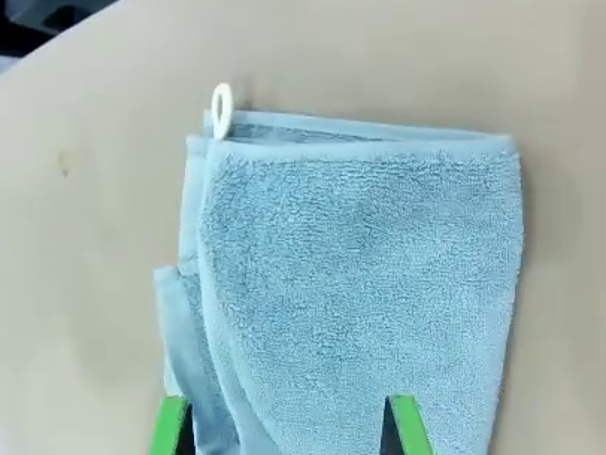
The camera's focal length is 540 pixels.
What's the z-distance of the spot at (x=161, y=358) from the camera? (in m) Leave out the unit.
0.339

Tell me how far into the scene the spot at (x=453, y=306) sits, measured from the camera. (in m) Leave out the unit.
0.216

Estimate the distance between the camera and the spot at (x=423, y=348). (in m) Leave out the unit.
0.222

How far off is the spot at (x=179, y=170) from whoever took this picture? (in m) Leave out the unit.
0.313

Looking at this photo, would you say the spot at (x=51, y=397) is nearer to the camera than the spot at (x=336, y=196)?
no

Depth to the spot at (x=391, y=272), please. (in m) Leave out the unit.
0.225

